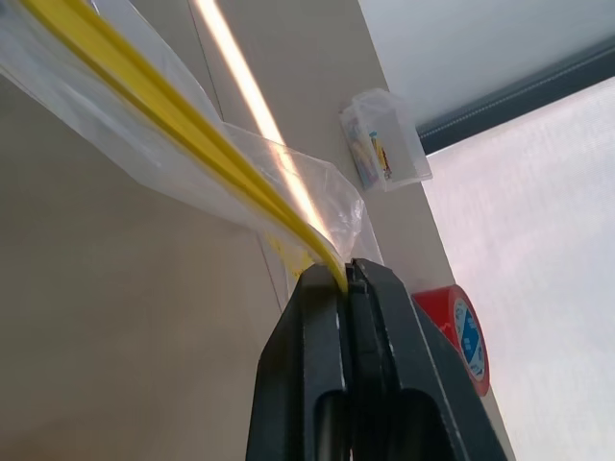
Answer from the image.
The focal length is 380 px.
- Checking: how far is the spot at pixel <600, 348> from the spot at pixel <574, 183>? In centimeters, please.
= 29.3
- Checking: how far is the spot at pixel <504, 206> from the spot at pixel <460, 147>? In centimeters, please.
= 14.9
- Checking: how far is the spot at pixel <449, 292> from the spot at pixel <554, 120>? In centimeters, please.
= 49.4
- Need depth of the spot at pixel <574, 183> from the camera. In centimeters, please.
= 67.7
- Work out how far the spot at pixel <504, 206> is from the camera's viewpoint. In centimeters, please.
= 74.9
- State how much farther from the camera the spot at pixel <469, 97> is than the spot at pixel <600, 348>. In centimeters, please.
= 14.0
